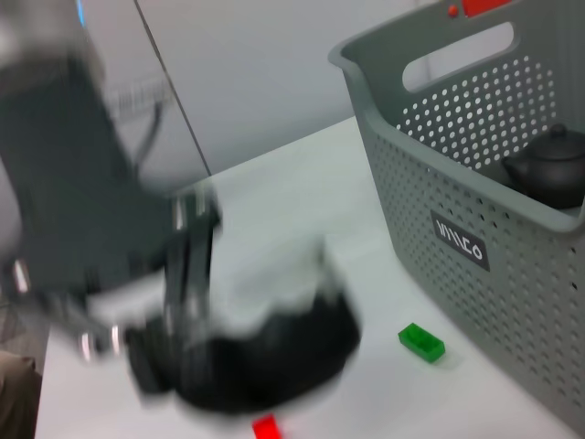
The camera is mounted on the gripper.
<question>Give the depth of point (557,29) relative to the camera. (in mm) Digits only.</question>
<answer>489</answer>
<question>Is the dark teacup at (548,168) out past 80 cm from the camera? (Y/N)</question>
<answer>N</answer>
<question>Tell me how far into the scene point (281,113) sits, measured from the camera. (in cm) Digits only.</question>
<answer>82.2</answer>
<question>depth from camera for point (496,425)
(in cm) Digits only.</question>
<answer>32.9</answer>
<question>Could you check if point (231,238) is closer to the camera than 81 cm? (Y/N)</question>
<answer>Y</answer>
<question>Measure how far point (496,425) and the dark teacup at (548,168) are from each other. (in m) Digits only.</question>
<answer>0.239</answer>
